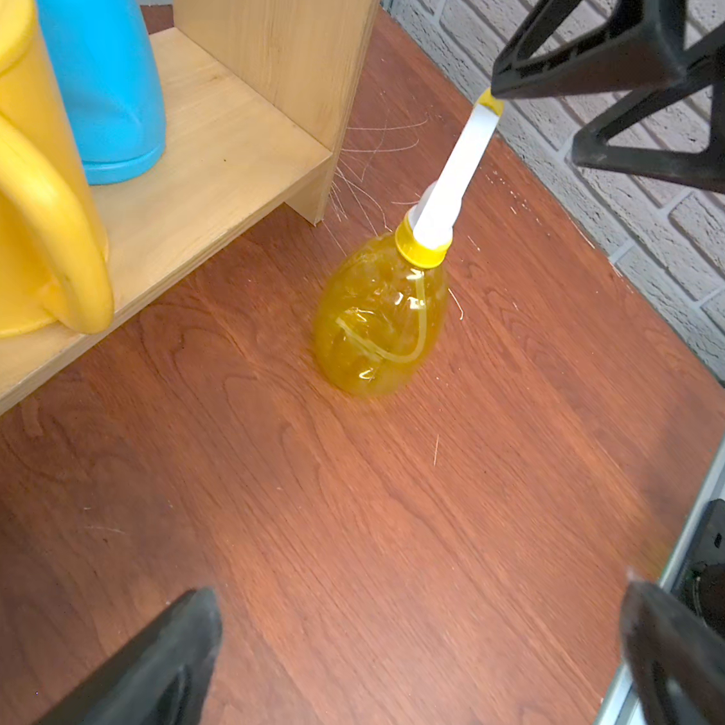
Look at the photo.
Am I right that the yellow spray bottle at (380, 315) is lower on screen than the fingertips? no
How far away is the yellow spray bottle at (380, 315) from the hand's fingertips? 205 millimeters
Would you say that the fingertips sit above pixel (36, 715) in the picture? yes
